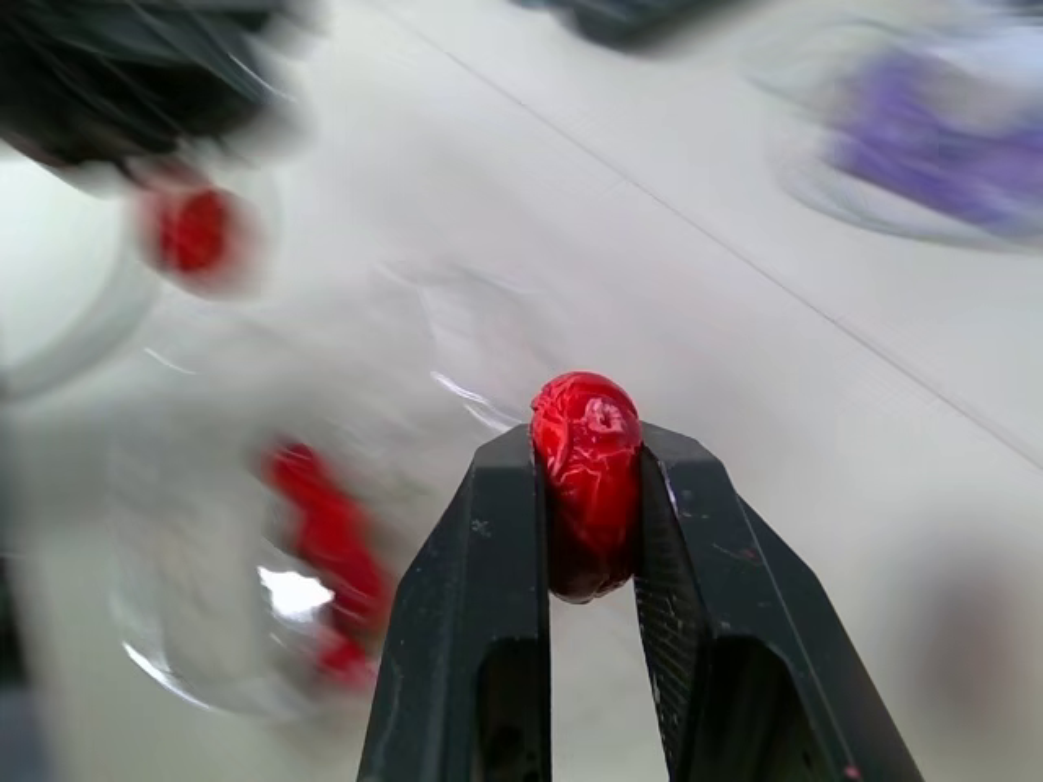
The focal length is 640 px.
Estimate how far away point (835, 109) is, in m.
0.398
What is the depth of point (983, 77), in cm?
33.5
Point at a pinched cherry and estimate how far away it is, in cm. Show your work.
Location: (587, 474)
Opposite edges: (578, 372), (606, 592)
Span in pixels = √((606 - 578)² + (592 - 372)²) = 222 px
Actual span ≈ 2.9 cm
Distance from the camera = focal length × actual span / span in pixels = 640 × 2.9 / 222 = 8.4 cm
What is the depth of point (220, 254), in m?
0.167
